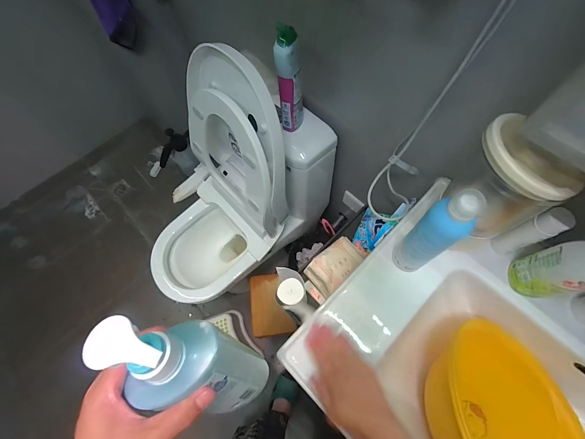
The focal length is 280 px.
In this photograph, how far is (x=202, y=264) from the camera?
1.167 m

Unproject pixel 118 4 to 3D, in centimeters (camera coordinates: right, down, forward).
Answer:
(-56.6, -69.8, 89.2)

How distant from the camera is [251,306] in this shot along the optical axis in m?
1.090

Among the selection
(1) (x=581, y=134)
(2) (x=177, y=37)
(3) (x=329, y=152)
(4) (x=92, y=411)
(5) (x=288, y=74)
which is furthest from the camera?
(2) (x=177, y=37)

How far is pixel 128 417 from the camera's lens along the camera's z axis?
22.3 centimetres

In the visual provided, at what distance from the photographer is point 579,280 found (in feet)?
1.319

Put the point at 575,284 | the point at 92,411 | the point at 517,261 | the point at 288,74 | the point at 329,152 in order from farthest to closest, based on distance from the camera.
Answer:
the point at 329,152
the point at 288,74
the point at 517,261
the point at 575,284
the point at 92,411

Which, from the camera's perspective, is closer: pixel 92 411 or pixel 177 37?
pixel 92 411

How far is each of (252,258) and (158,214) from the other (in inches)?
33.82

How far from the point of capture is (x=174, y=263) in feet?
3.565

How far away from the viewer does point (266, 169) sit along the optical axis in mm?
657

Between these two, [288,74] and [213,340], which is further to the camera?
[288,74]

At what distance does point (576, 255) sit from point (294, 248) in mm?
823

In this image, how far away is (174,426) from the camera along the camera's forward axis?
0.740ft

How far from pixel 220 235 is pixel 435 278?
0.876 m

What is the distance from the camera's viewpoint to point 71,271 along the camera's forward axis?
141.2 centimetres

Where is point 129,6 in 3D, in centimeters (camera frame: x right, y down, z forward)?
(-53.8, -70.0, 90.5)

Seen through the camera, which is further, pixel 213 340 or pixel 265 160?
pixel 265 160

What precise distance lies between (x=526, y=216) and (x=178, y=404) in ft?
1.630

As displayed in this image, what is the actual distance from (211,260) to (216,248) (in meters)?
0.057

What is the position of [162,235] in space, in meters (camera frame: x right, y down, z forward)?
(-0.505, 0.064, 1.066)

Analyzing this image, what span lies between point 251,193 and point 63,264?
1.283 meters

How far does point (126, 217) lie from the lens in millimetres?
1532
